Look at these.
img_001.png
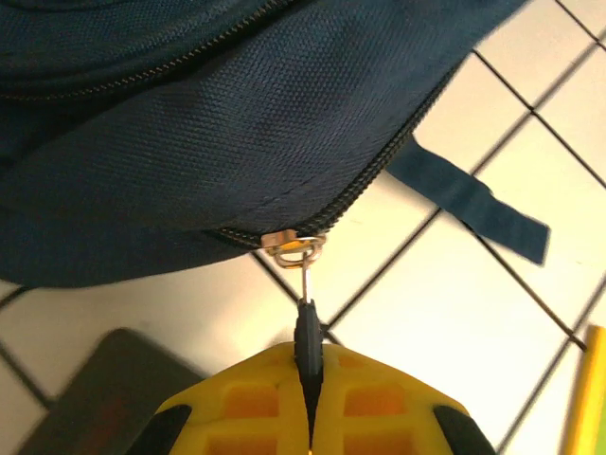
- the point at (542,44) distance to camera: 260 mm
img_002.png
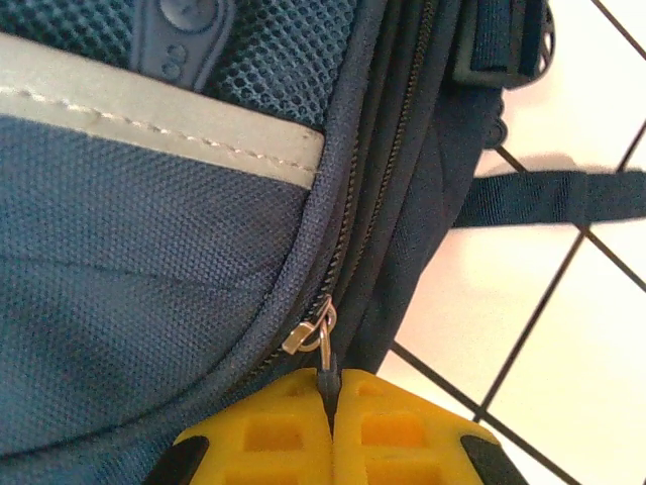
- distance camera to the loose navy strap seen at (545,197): 175 mm
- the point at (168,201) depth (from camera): 64 mm
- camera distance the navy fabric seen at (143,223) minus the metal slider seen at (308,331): -22 mm
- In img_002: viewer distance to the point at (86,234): 61 mm
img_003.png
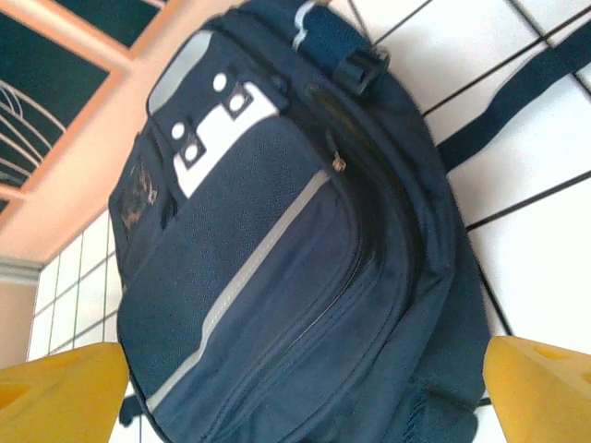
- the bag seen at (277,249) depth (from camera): 221 mm
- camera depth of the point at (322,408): 203 mm
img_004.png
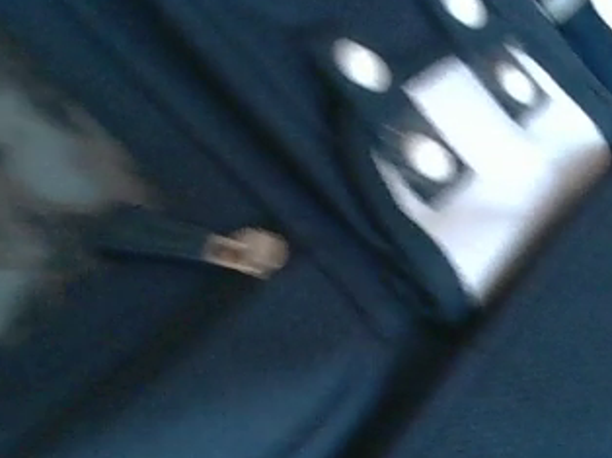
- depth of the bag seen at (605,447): 214 mm
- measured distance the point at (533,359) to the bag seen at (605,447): 34 mm
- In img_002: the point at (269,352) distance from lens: 82 mm
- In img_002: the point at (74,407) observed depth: 64 mm
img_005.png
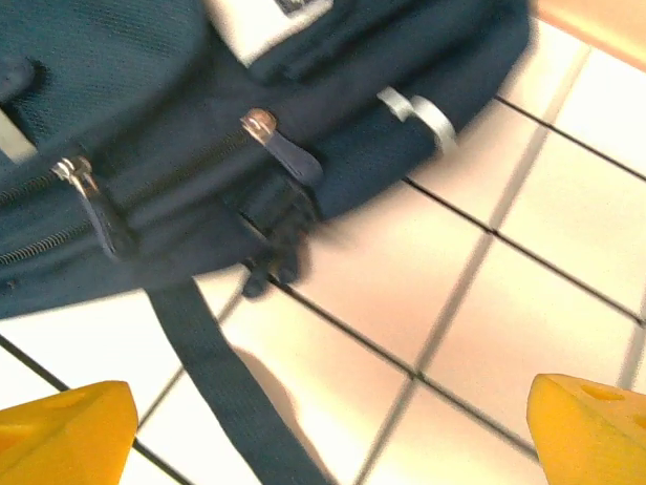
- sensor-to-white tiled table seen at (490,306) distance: 231 mm
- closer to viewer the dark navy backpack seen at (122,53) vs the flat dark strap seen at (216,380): the dark navy backpack
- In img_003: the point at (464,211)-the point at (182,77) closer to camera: the point at (464,211)
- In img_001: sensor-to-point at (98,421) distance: 141 mm
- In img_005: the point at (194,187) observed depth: 186 mm
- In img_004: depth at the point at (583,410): 217 mm
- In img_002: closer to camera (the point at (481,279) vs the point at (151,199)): the point at (151,199)
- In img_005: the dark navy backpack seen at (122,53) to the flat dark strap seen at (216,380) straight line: 150 mm
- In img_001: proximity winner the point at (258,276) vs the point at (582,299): the point at (258,276)
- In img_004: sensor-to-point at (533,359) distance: 218 mm
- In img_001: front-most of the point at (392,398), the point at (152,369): the point at (392,398)
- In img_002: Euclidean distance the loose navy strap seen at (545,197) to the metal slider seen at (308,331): 142 mm
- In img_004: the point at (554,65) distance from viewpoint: 277 mm
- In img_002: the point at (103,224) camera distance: 62 mm
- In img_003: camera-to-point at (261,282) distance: 223 mm
